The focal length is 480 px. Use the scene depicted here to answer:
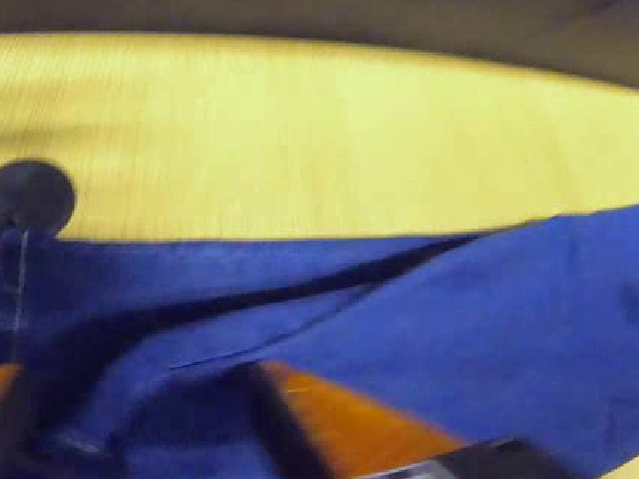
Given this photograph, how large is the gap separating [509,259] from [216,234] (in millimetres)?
171

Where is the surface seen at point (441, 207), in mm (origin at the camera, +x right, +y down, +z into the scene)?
(70, -18, 263)

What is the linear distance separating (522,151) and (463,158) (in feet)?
0.185

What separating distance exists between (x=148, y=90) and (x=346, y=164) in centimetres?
12.1

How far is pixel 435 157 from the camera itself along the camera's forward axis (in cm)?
27.5

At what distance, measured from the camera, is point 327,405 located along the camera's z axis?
0.136 m

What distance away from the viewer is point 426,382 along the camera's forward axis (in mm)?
225

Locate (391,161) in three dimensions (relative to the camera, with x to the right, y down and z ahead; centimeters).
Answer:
(4.2, -4.7, 26.4)

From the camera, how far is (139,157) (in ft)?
0.736

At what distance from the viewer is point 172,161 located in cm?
22.9

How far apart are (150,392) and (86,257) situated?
0.249 feet

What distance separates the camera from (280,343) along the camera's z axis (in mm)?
203

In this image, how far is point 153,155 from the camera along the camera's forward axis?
227 millimetres

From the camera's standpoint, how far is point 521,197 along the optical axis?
28.8 cm

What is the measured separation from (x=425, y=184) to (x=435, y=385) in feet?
0.399

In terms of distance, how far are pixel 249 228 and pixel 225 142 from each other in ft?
0.183

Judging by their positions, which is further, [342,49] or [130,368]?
[342,49]

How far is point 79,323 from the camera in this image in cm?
18.3

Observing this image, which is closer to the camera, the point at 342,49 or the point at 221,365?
the point at 221,365

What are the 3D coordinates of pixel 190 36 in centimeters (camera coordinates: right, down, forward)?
(-7.4, -14.2, 25.9)

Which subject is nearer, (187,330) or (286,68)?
(187,330)
